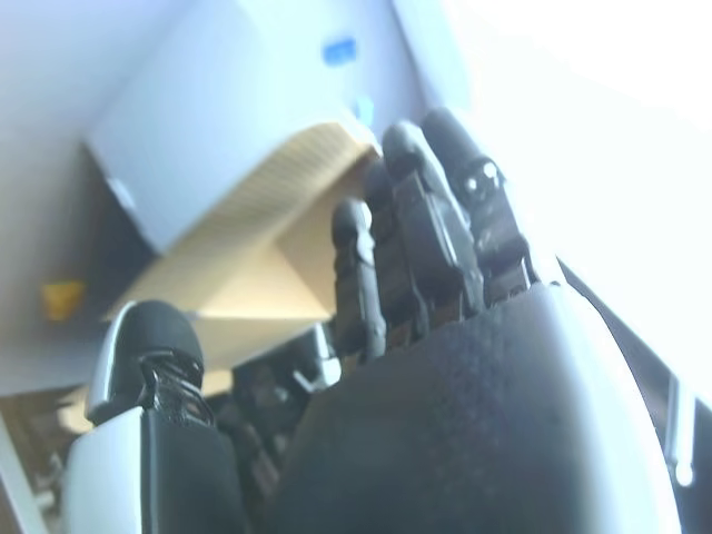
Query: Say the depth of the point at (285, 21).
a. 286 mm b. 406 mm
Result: a
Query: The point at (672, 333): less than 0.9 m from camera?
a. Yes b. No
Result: a
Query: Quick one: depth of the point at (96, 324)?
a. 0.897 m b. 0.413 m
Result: b
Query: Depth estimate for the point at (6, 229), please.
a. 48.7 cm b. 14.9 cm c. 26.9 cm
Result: c
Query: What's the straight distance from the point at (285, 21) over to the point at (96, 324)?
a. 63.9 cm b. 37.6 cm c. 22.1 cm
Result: b
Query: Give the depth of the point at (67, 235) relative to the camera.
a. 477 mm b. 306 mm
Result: b
